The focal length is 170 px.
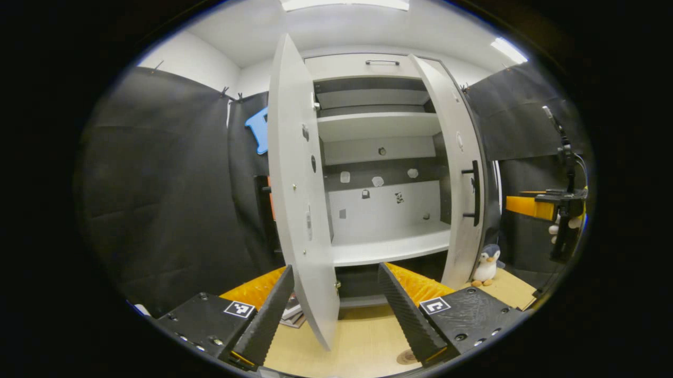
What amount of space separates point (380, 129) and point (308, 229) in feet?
1.551

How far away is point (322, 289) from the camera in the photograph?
25.3cm

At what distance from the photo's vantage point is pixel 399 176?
66.3 centimetres

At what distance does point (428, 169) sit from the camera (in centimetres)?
65.4

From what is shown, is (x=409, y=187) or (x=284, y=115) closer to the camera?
(x=284, y=115)

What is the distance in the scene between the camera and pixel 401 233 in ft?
1.908

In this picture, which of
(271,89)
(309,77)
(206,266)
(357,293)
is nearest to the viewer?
(271,89)

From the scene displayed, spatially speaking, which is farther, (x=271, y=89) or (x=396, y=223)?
(x=396, y=223)

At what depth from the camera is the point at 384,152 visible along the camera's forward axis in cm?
66.2

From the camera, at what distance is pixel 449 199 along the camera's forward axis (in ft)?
1.897

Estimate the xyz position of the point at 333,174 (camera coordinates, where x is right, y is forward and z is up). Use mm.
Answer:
(-14, 677, 66)

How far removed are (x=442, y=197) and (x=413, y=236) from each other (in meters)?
0.265

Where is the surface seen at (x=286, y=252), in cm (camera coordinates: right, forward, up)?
(-5.5, 16.9, -8.0)

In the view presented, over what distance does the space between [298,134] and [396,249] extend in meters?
0.428

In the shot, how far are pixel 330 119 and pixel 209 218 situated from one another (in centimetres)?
77.6

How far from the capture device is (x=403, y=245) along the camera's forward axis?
464 mm

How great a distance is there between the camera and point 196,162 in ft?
2.035

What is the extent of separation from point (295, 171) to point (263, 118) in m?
0.894

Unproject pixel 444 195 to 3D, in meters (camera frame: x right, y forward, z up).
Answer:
(0.456, 0.612, -0.030)

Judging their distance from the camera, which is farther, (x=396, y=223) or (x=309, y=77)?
(x=396, y=223)

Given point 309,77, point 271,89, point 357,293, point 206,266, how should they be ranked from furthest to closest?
point 206,266
point 357,293
point 309,77
point 271,89

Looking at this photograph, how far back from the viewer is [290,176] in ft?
0.646

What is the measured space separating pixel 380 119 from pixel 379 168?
0.260m
